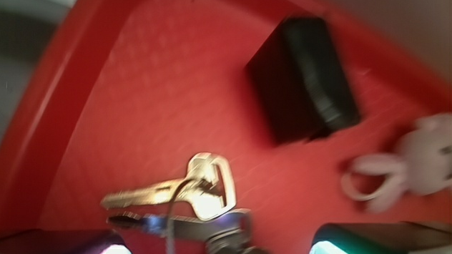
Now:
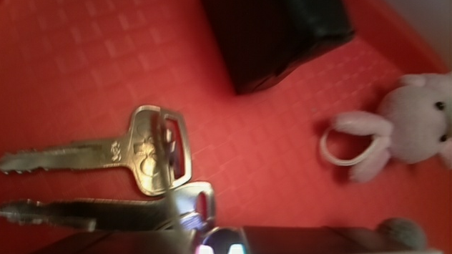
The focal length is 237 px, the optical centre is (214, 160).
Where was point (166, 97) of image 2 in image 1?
[224, 150]
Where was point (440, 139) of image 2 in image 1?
[446, 178]
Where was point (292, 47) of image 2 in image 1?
[321, 127]
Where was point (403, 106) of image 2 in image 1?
[415, 149]
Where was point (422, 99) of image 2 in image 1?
[431, 144]
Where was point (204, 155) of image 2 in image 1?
[251, 193]
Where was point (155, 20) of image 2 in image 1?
[215, 90]
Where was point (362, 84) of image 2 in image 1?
[382, 124]
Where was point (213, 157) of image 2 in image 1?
[258, 195]
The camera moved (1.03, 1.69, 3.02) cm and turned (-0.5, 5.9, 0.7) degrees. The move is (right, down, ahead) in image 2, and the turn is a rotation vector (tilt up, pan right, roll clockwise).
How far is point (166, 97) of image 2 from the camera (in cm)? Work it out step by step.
In image 1: (224, 150)
Lens distortion: small
With the camera's turn undone = (224, 150) rotated by (0.5, -5.9, -0.7) degrees = (199, 148)
Shift in y = 148 − 97 = 51 px
Pixels from centre = 148 − 160 = -12 px
Depth = (focal length × move down − pixels from centre × move ahead) ÷ shift = (237 × 1.69 − (-12) × 3.02) ÷ 51 = (400.53 − (-36.24)) ÷ 51 = 436.77 ÷ 51 = 8.6 cm
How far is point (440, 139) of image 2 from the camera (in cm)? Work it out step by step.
In image 1: (446, 178)
Lens distortion: too large to triangulate
Depth ≈ 10.0 cm
